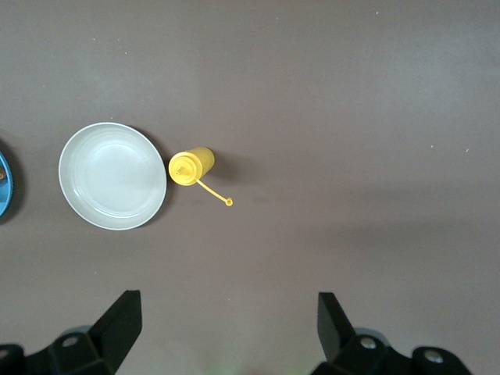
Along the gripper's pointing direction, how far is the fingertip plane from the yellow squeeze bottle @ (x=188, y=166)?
Roughly 256 mm.
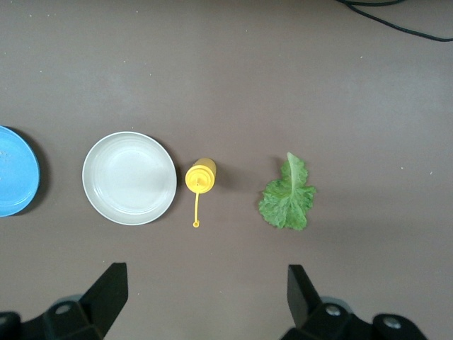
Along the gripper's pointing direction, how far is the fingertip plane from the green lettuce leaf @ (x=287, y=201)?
Roughly 409 mm.
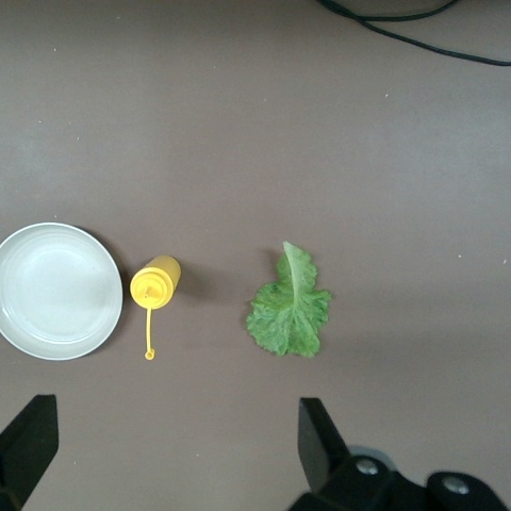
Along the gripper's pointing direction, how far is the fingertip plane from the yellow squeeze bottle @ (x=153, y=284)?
Roughly 284 mm.
